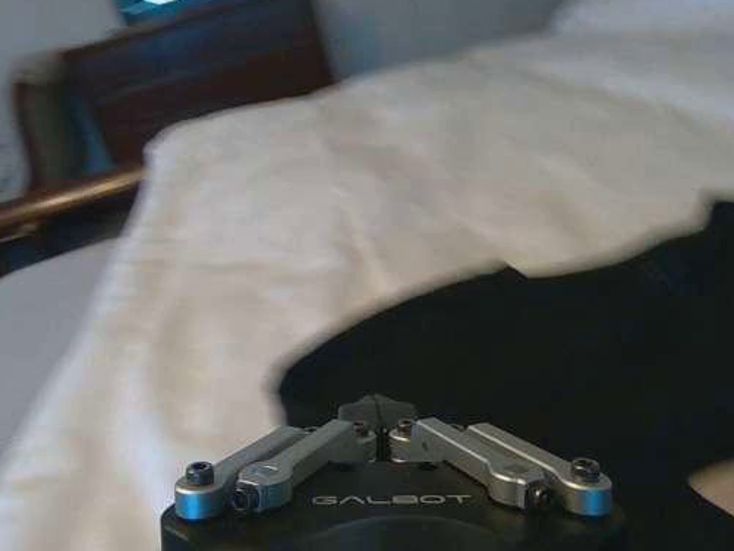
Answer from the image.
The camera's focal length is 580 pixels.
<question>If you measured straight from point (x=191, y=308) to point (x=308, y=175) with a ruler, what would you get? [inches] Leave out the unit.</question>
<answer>11.2</answer>
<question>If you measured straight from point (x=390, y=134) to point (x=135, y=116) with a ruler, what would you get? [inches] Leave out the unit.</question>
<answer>85.9</answer>
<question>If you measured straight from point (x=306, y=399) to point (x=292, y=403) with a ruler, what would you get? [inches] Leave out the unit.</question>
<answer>0.4</answer>
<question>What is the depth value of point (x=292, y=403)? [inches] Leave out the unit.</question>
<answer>11.7</answer>
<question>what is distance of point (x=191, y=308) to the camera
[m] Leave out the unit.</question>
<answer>0.501</answer>
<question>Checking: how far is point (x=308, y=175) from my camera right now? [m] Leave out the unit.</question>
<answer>0.725</answer>
